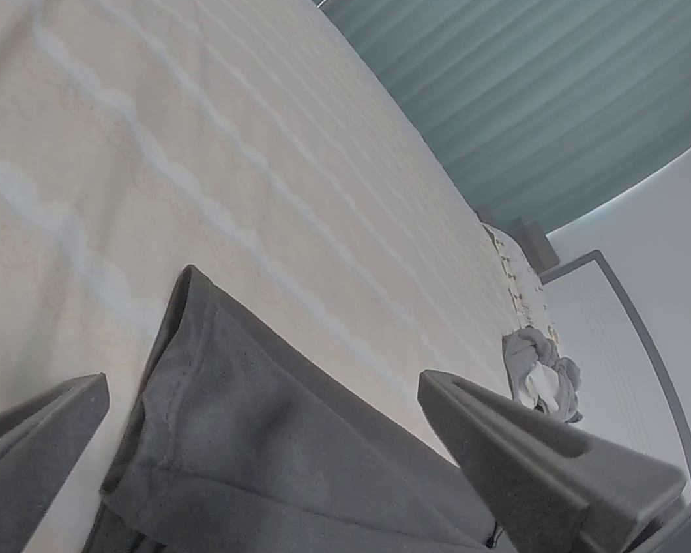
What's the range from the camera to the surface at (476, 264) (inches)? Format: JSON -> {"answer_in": 34.7}
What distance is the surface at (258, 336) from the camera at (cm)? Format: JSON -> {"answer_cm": 16.3}
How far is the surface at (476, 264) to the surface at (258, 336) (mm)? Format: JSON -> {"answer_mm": 813}
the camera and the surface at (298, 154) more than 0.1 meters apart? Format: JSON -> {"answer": true}
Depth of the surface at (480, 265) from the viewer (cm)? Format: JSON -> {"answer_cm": 94.4}
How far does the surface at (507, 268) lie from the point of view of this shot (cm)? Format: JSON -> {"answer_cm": 138.4}
